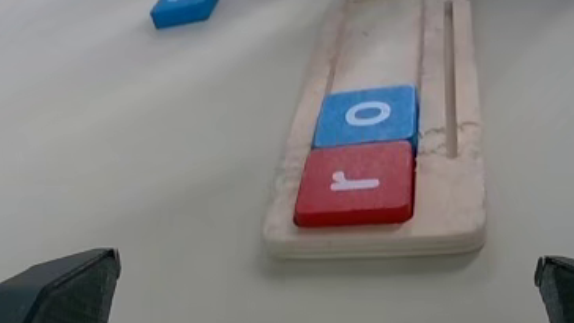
Q: How wide is the red tile at (360, 185) from the gripper's point of view, in m? Number only.
A: 0.035
